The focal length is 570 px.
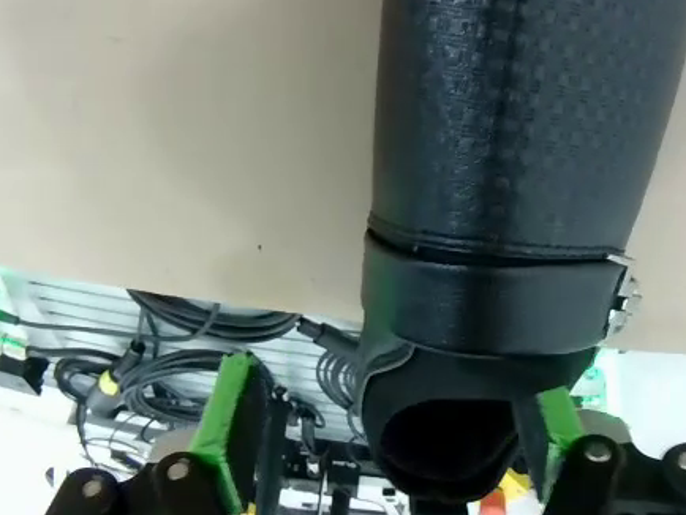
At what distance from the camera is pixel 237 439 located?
0.384 ft

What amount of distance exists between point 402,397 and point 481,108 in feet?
0.249

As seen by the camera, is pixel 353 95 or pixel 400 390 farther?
pixel 353 95

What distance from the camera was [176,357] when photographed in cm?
61.0

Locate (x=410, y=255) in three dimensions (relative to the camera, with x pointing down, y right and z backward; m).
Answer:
(-0.001, 0.015, -0.130)

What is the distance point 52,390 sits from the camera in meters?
0.858

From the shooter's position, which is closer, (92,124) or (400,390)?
(400,390)

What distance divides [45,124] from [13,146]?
1.12 inches

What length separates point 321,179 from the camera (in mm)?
221

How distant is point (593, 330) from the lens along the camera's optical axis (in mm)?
129

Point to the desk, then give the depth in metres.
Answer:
(113, 37), 0.180 metres

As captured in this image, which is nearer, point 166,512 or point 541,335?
point 166,512

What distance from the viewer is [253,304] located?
11.70 inches

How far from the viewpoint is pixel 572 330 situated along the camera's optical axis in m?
0.127

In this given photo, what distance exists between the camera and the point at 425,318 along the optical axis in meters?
0.130

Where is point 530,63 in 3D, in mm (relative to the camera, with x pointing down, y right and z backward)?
(-39, 38, -107)

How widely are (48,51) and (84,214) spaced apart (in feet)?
0.302
